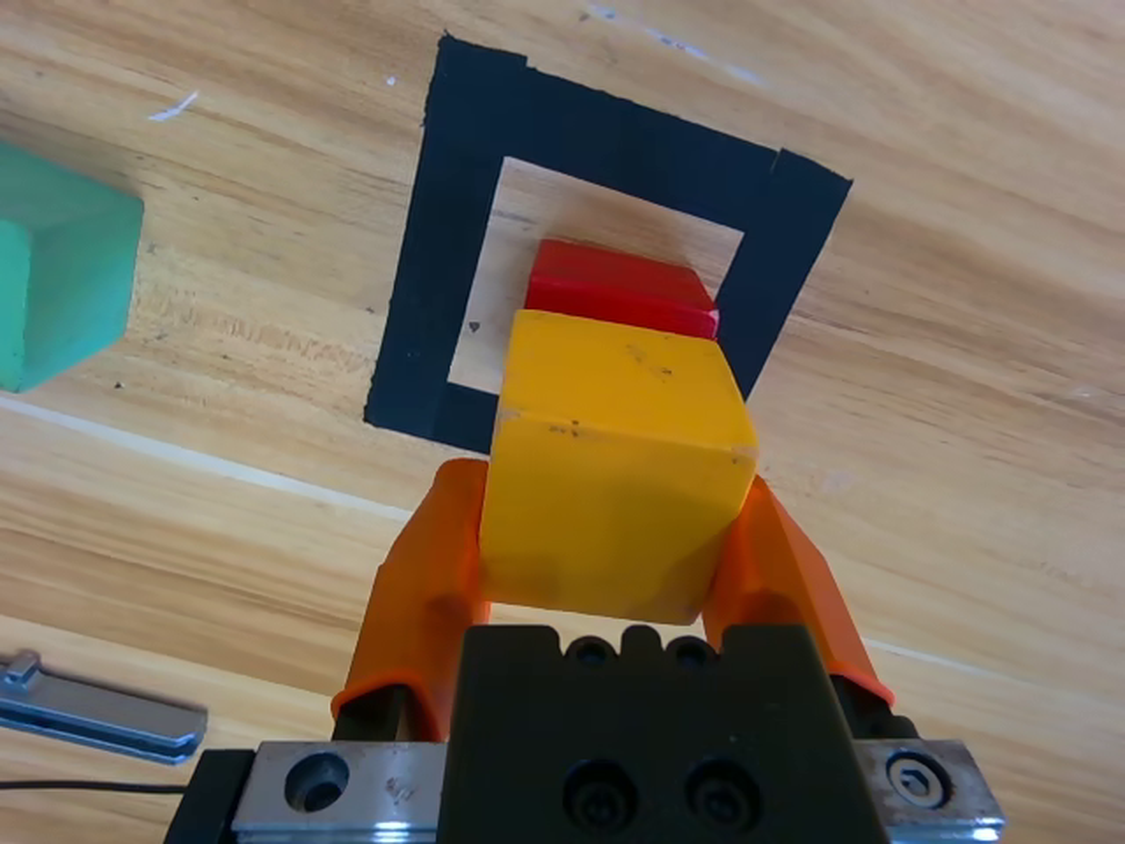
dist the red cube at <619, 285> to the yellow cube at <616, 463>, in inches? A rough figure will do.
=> 2 in
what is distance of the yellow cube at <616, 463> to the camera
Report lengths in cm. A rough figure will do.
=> 11 cm
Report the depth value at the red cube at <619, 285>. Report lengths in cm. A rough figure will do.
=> 15 cm
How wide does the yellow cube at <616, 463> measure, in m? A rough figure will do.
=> 0.04 m
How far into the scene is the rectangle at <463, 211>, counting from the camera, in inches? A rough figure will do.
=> 7 in
